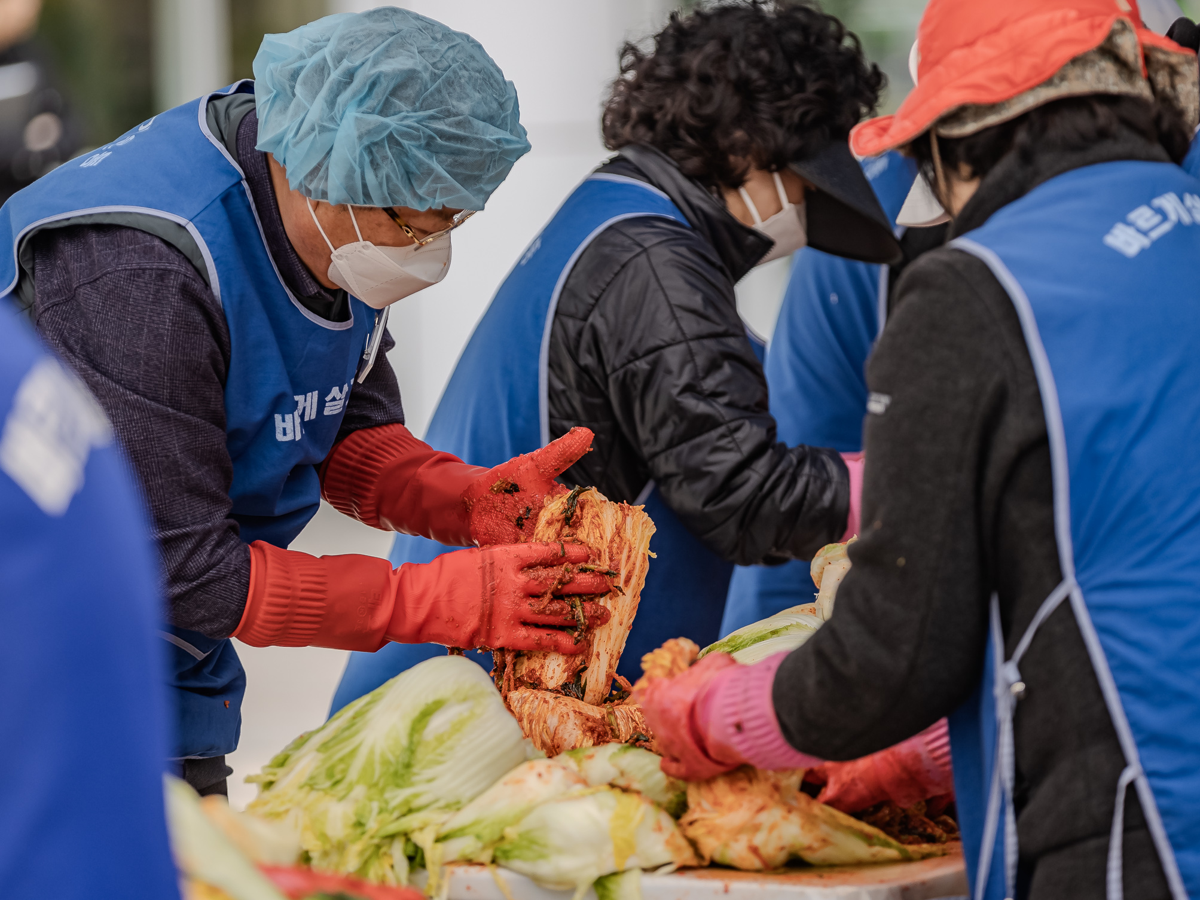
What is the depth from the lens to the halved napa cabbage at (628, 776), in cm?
440.2
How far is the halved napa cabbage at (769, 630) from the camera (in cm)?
494.5
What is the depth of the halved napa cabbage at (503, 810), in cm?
431.6
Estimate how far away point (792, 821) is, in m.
4.180
